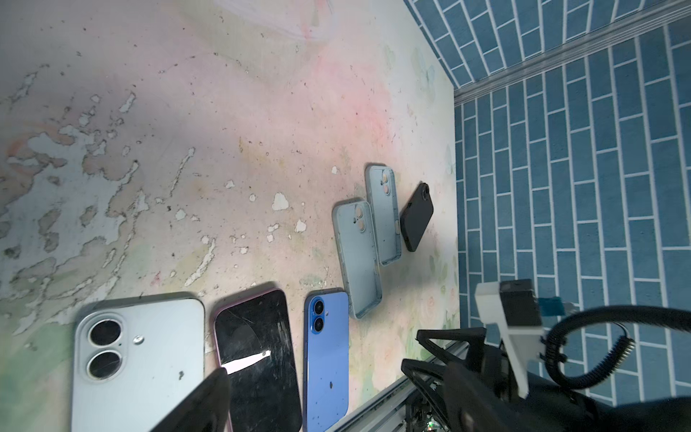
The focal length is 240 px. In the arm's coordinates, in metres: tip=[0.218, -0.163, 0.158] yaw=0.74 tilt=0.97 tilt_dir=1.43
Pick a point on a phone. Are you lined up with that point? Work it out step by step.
Phone: pixel (325, 384)
Going straight down, the gripper lands at: (194, 320)
Error right in the image ≈ 0.147 m
Error up in the image ≈ -0.097 m
Image right, in the arm's axes = (cos(yaw), sin(yaw)) = (cos(0.74), sin(0.74)) = (0.738, 0.674)
Image up, in the arm's axes = (-sin(yaw), cos(yaw)) = (-0.674, 0.738)
Move = error right × image right + error up × image up = 0.147 × (0.738, 0.674) + (-0.097) × (-0.674, 0.738) = (0.174, 0.027) m
Goal = tip + move = (0.218, -0.163) + (0.174, 0.027) = (0.392, -0.136) m
Length of the move = √(0.174² + 0.027²) = 0.176 m
Lined up (within 0.02 m)? 0.176 ≥ 0.02, so no
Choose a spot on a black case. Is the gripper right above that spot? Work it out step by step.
Black case: pixel (416, 215)
Going straight down, the gripper lands at: (194, 320)
Error right in the image ≈ 0.396 m
Error up in the image ≈ 0.123 m
Image right, in the arm's axes = (cos(yaw), sin(yaw)) = (cos(0.74), sin(0.74)) = (0.738, 0.674)
Image up, in the arm's axes = (-sin(yaw), cos(yaw)) = (-0.674, 0.738)
Move = error right × image right + error up × image up = 0.396 × (0.738, 0.674) + 0.123 × (-0.674, 0.738) = (0.209, 0.358) m
Goal = tip + move = (0.218, -0.163) + (0.209, 0.358) = (0.427, 0.195) m
Length of the move = √(0.209² + 0.358²) = 0.415 m
Lined up (within 0.02 m)? 0.415 ≥ 0.02, so no
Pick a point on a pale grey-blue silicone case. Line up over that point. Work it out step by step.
Pale grey-blue silicone case: pixel (356, 246)
Going straight down, the gripper lands at: (194, 320)
Error right in the image ≈ 0.211 m
Error up in the image ≈ 0.058 m
Image right, in the arm's axes = (cos(yaw), sin(yaw)) = (cos(0.74), sin(0.74)) = (0.738, 0.674)
Image up, in the arm's axes = (-sin(yaw), cos(yaw)) = (-0.674, 0.738)
Move = error right × image right + error up × image up = 0.211 × (0.738, 0.674) + 0.058 × (-0.674, 0.738) = (0.117, 0.185) m
Goal = tip + move = (0.218, -0.163) + (0.117, 0.185) = (0.335, 0.022) m
Length of the move = √(0.117² + 0.185²) = 0.219 m
Lined up before the move (within 0.02 m)? 0.219 ≥ 0.02, so no
